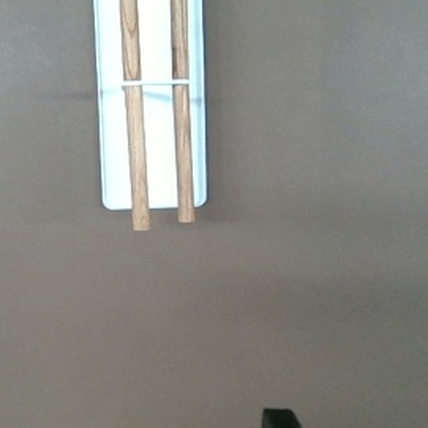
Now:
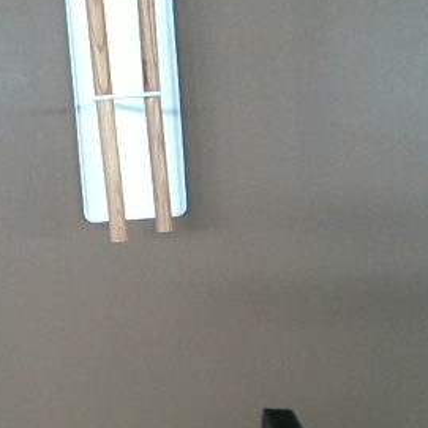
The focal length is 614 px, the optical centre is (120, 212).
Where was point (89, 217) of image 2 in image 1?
[107, 204]
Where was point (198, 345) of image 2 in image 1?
[211, 336]
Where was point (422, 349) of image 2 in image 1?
out of view
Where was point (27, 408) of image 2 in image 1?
[37, 393]
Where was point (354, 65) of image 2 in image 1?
[382, 61]
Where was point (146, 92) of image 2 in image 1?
[174, 79]
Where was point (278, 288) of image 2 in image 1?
[295, 282]
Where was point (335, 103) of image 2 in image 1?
[361, 98]
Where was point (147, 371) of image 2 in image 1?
[159, 361]
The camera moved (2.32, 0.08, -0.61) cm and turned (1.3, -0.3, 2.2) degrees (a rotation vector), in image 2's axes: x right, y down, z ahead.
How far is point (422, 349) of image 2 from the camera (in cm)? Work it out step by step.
Same point in image 1: out of view, so can't triangulate
Estimated depth ≈ 64.6 cm
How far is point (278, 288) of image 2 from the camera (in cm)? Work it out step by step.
Same point in image 1: (295, 282)
Lens distortion: small
Corrected for the turn = (295, 282) rotated by (-1.3, 0.3, -2.2) degrees = (302, 289)
Shift in x = 302 - 278 = 24 px
Pixels from centre = 302 - 120 = 182 px
Depth = (focal length × move right - pixels from centre × move ahead) / shift = (614 × 2.32 - 182 × (-0.61)) / 24 = (1424.48 - (-111.02)) / 24 = 1535.5 / 24 = 64.0 cm
